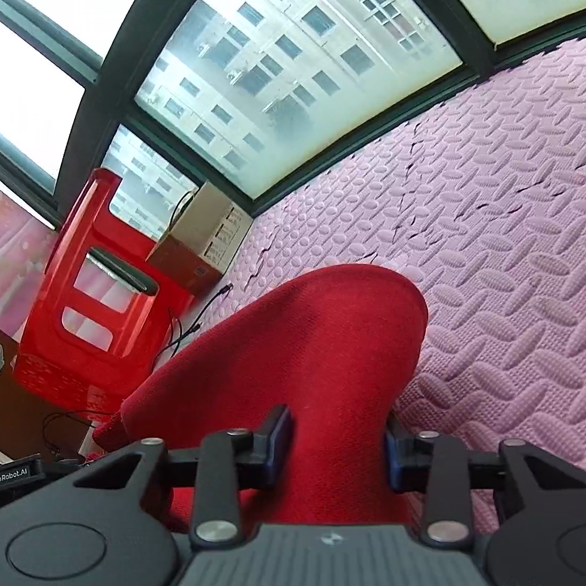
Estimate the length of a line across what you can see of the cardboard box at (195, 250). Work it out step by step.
Real size: about 21.0 cm
Edges: (174, 280), (232, 201)
Apparent size = sqrt((232 - 174)^2 + (280 - 201)^2) = 98 px
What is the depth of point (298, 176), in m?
0.73
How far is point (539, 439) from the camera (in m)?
0.16
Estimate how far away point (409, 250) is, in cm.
33.3
